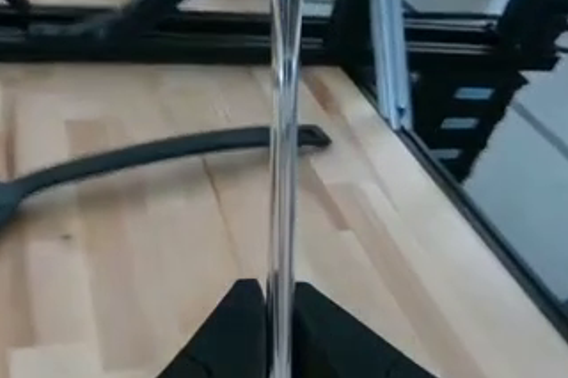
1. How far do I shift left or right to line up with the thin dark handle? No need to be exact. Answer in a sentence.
I need to move sideways to line up with the thin dark handle, and the move is 9 cm to the left.
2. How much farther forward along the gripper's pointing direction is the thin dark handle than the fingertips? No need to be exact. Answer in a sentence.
The approach-axis offset between the TCP and the thin dark handle is 25 cm.
